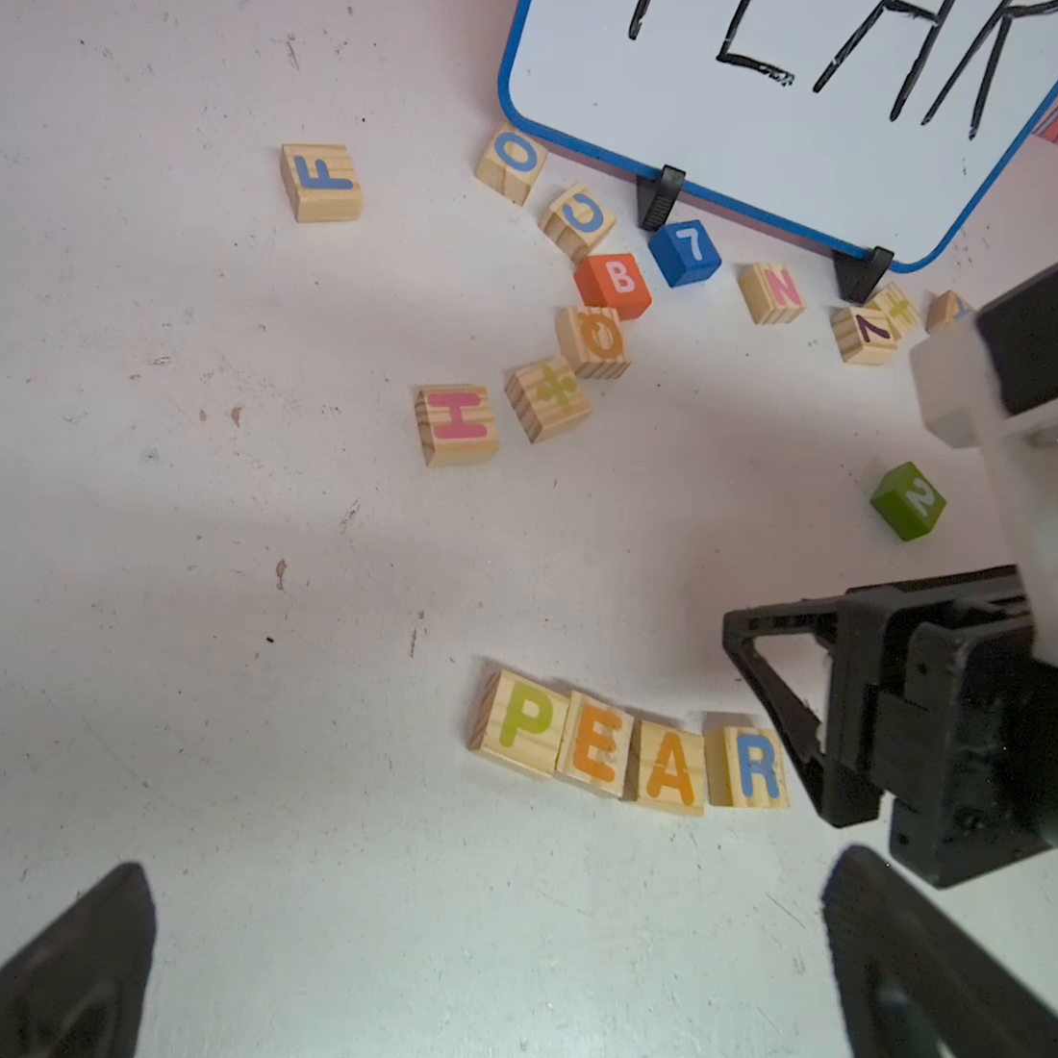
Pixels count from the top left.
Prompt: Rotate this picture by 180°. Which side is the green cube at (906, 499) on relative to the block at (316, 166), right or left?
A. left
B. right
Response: A.

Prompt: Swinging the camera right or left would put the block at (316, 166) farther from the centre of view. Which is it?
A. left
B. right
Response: B.

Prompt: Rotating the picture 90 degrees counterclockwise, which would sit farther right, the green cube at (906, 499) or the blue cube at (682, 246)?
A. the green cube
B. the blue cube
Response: A.

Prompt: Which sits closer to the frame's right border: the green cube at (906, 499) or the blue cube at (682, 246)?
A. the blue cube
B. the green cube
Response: B.

